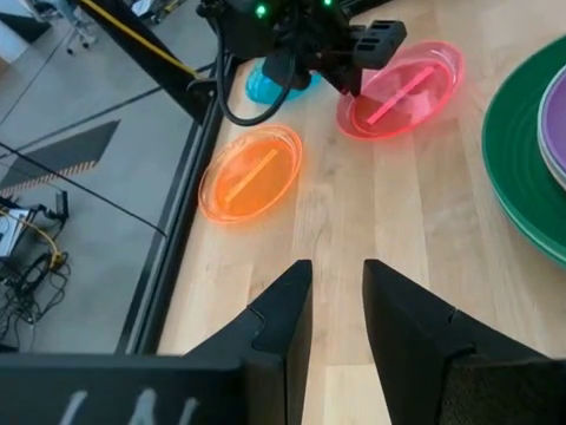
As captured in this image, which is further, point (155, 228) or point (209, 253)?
point (155, 228)

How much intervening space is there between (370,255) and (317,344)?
0.316 feet

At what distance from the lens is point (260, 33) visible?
353mm

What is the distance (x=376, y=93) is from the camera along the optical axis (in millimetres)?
480

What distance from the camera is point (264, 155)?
528 mm

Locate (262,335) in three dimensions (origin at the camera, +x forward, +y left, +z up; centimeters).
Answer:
(6.3, 0.3, -2.0)

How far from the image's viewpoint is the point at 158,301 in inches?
18.36

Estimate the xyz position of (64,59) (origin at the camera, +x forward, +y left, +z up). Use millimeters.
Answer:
(5141, 2847, 1994)

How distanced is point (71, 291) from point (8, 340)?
18.74 inches

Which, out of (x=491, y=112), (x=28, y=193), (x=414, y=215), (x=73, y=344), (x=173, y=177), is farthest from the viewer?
(x=28, y=193)

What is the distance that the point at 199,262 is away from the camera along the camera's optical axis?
0.484m

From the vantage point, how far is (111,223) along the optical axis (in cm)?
244.5

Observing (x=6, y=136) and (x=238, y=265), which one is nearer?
(x=238, y=265)

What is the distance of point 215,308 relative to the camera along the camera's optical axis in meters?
0.431

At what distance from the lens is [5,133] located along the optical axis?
15.065 ft

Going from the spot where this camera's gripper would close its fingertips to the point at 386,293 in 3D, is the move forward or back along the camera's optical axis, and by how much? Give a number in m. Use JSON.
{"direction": "back", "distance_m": 0.023}

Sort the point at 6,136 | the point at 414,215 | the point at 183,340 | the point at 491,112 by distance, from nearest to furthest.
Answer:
1. the point at 491,112
2. the point at 414,215
3. the point at 183,340
4. the point at 6,136

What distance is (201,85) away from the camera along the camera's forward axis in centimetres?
69.8

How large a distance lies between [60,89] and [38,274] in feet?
9.717

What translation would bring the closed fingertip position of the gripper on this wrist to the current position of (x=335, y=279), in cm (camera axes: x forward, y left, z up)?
(26.2, -3.5, -4.5)

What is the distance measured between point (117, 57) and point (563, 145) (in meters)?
4.712

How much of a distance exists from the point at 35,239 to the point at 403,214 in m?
2.942

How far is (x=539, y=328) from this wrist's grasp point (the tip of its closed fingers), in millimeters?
236

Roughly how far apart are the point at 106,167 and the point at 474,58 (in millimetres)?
2929

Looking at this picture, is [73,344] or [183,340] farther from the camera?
[73,344]

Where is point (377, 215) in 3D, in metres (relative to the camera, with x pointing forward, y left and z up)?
(0.383, -0.097, -0.003)

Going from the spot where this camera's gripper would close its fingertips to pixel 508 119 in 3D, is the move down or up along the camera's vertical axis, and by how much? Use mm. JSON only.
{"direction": "up", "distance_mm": 94}
